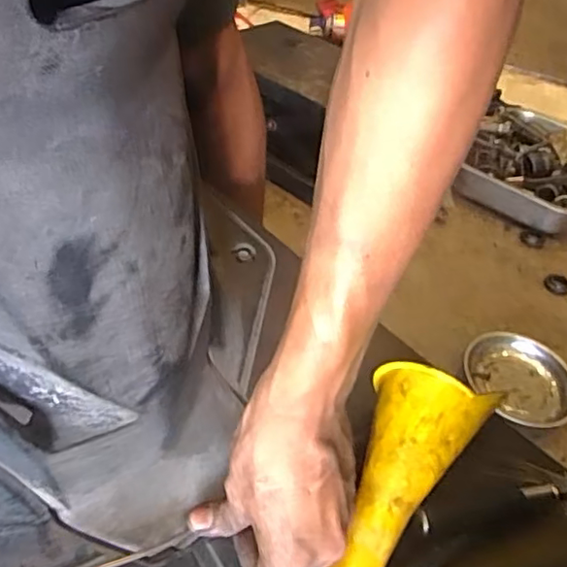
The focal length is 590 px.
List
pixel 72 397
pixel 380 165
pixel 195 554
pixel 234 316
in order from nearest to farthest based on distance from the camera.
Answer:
1. pixel 380 165
2. pixel 72 397
3. pixel 195 554
4. pixel 234 316

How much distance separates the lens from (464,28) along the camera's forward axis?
20.6 cm

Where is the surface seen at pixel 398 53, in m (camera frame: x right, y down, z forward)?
(0.041, -0.082, 0.212)

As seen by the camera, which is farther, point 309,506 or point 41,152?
point 309,506

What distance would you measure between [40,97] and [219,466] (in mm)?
274

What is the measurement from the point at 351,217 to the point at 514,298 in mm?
793

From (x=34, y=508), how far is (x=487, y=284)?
2.656ft

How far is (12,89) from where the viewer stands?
6.94 inches

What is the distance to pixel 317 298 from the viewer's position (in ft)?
0.869

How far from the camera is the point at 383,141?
22.8 cm

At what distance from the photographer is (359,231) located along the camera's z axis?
0.812ft

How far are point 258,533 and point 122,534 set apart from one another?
0.093 m

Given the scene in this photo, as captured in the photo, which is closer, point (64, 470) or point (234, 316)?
point (64, 470)

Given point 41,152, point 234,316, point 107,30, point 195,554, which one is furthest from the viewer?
point 234,316

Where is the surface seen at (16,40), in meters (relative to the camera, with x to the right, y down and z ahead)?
(-0.075, -0.068, 0.160)

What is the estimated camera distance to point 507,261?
102.2 centimetres

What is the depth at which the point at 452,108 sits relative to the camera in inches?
8.78

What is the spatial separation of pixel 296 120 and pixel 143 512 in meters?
0.827

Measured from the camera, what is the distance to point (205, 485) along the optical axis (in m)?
0.381

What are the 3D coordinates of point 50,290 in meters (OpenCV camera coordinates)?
(-0.096, 0.003, 0.239)

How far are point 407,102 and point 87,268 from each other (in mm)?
145

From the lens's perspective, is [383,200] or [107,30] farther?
[383,200]

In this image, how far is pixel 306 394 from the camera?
286 millimetres
